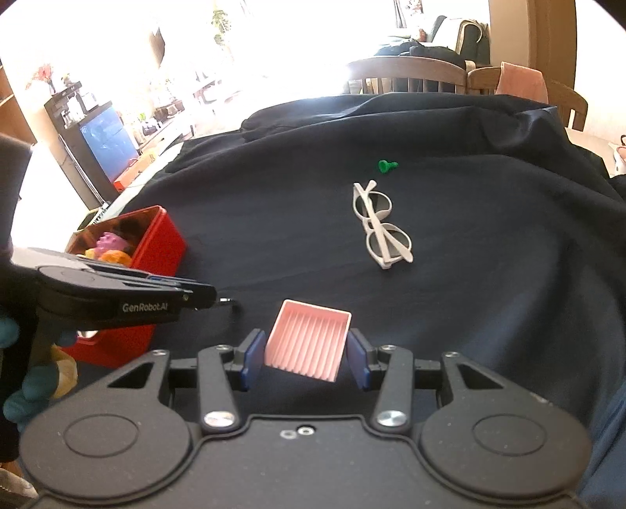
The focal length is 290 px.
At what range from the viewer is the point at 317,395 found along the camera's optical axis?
0.198 metres

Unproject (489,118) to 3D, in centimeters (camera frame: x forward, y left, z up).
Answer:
(30.4, -24.9, 20.6)

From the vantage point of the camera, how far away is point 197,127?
298.4cm

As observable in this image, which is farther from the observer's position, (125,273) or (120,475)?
(125,273)

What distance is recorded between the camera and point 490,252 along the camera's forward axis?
24.1 centimetres

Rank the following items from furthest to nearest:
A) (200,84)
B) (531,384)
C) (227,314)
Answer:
(200,84) → (227,314) → (531,384)

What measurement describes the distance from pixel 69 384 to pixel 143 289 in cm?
9.2

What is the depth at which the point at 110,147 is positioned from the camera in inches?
70.19

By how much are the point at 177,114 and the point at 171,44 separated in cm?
98.6

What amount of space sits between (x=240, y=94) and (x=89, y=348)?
4383 mm

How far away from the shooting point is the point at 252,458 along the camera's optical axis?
0.046 meters

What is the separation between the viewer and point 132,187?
21.45 inches

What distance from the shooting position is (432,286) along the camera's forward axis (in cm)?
23.6

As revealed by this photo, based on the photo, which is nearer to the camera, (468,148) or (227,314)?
(227,314)

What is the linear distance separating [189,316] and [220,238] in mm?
110

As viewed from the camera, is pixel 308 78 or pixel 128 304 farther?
pixel 308 78

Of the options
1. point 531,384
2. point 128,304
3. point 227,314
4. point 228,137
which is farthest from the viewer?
point 228,137

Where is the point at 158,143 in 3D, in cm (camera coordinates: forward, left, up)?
(232.4, 141.0, 118.2)

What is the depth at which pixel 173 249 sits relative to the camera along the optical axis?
323 mm

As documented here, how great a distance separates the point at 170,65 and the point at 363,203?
11.524 feet

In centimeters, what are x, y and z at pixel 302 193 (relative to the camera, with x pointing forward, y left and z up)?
(36.2, 0.6, 9.5)

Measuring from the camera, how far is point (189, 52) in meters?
2.669

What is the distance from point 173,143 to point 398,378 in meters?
3.219
